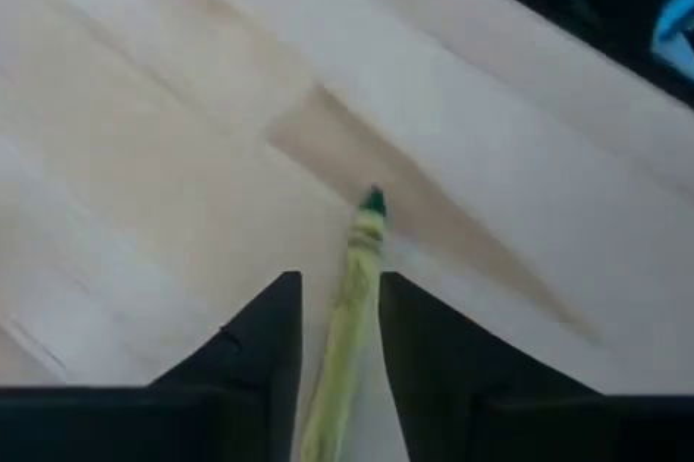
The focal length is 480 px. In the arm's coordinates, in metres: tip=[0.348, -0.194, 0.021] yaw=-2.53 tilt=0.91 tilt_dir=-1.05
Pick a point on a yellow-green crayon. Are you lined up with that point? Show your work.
Yellow-green crayon: at (342, 332)
Where the gripper would land if lowered vertically: (341, 310)
Error right in the picture ≈ 0.000 m
Error up in the picture ≈ -0.005 m
Picture right, in the arm's axes = (cos(yaw), sin(yaw)) = (cos(-2.53), sin(-2.53)) = (-0.819, -0.574)
Picture up, in the arm's axes = (-sin(yaw), cos(yaw)) = (0.574, -0.819)
Move = error right × picture right + error up × picture up = 0.000 × (-0.819, -0.574) + (-0.005) × (0.574, -0.819) = (-0.003, 0.004) m
Target = tip + move = (0.348, -0.194) + (-0.003, 0.004) = (0.345, -0.190) m
Length of the move = √((-0.003)² + 0.004²) = 0.005 m
Lined up (within 0.02 m)? 0.005 < 0.02, so yes
